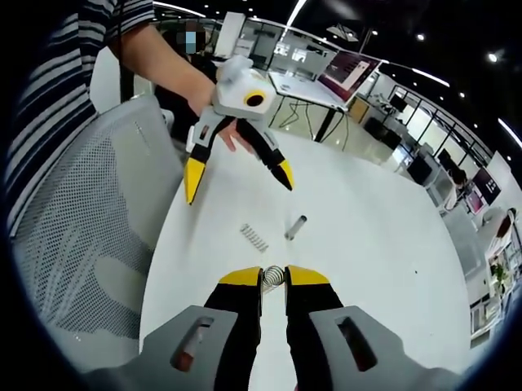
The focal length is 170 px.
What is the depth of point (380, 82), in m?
3.768
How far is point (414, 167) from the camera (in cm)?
331.1
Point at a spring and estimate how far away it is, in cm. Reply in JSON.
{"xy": [247, 231], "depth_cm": 27.3}
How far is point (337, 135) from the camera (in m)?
3.049
